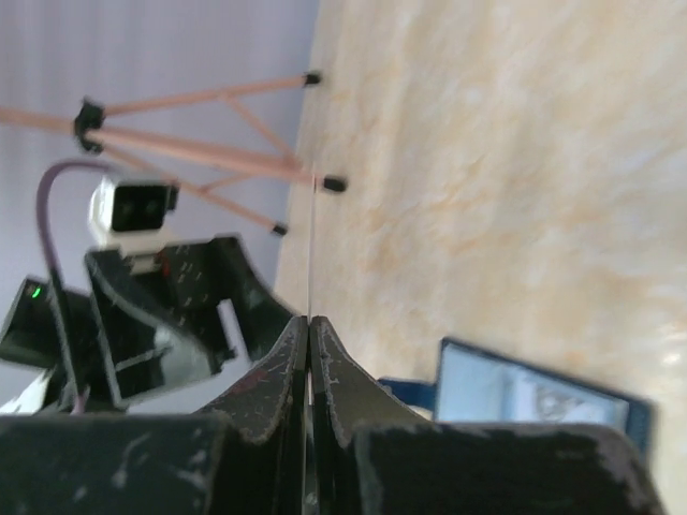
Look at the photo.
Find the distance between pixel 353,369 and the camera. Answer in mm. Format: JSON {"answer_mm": 97}
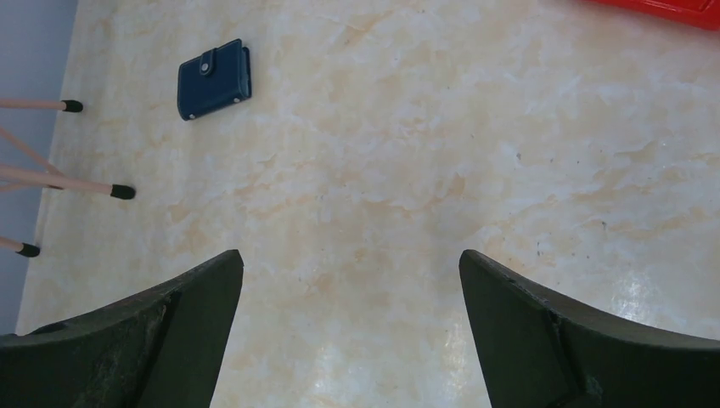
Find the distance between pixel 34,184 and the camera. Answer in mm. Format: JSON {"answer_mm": 605}
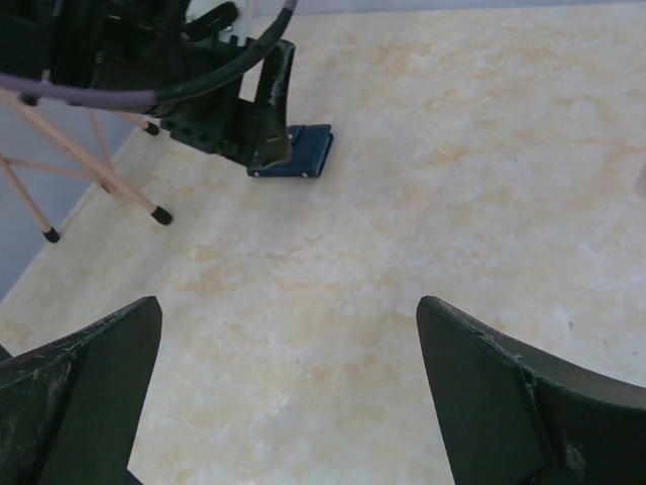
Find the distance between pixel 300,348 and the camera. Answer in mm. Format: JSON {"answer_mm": 438}
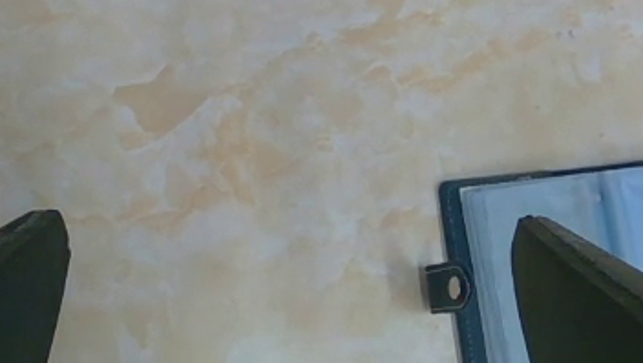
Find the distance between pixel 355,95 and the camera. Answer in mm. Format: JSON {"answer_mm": 380}
